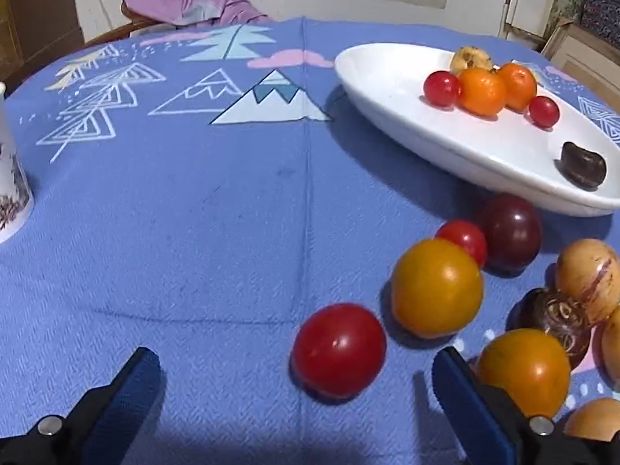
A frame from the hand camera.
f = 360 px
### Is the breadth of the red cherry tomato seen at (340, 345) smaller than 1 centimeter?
no

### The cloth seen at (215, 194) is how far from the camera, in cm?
About 19.1 centimeters.

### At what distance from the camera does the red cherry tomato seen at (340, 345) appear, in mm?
Roughly 106 millimeters from the viewpoint.

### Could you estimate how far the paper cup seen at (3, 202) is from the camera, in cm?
I'd say 15.5 centimeters.

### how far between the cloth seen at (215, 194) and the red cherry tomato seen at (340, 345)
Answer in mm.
Somewhere around 120 millimeters.

